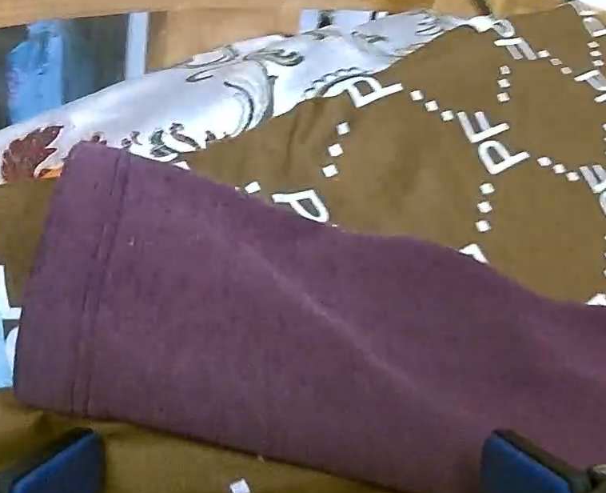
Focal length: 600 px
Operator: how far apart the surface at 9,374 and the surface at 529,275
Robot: 20.5 centimeters.
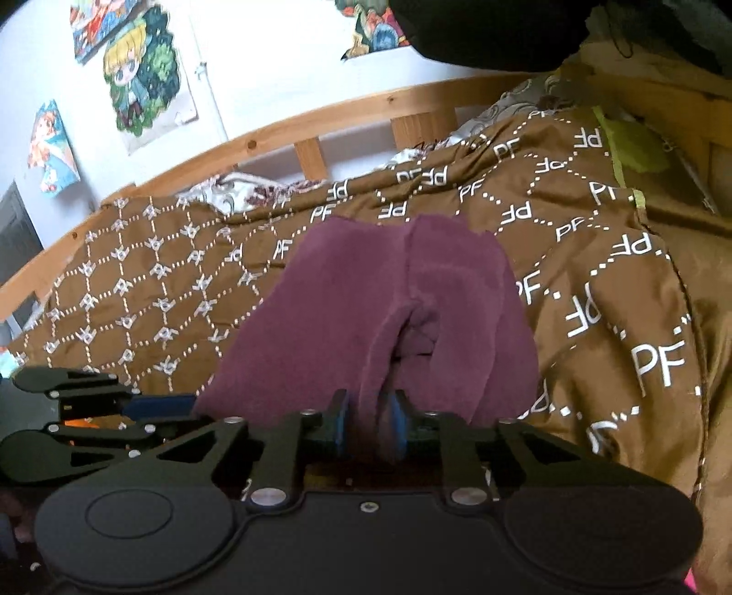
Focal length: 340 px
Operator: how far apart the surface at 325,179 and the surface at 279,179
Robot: 10.4 centimeters.
